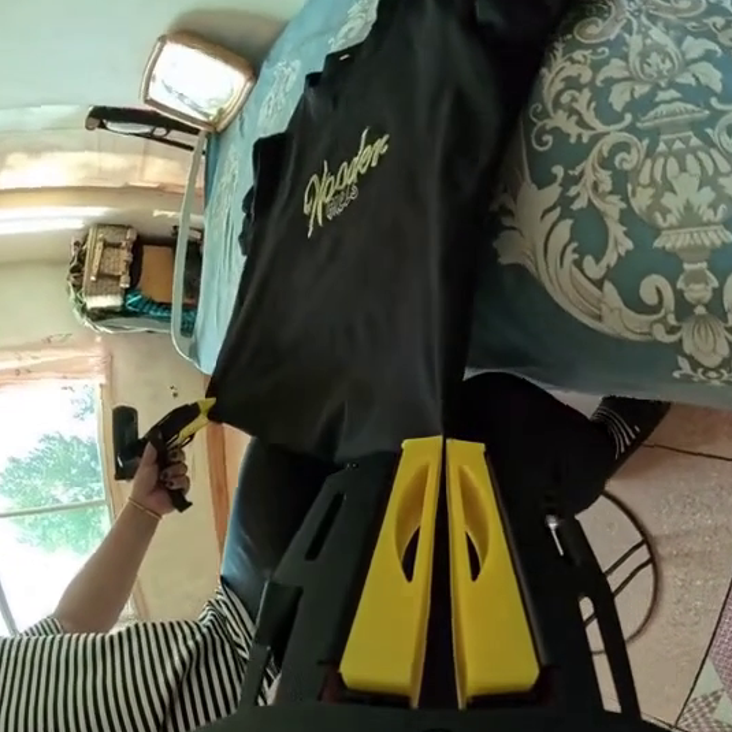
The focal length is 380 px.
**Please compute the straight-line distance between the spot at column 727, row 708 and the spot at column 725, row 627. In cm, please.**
20.3 cm

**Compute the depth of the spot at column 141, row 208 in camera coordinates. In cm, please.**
205.8 cm

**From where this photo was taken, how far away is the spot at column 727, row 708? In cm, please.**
30.1 cm

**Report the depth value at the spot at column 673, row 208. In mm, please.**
158 mm

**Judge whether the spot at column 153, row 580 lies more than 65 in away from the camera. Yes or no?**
yes

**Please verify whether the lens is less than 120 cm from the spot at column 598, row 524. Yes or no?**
yes

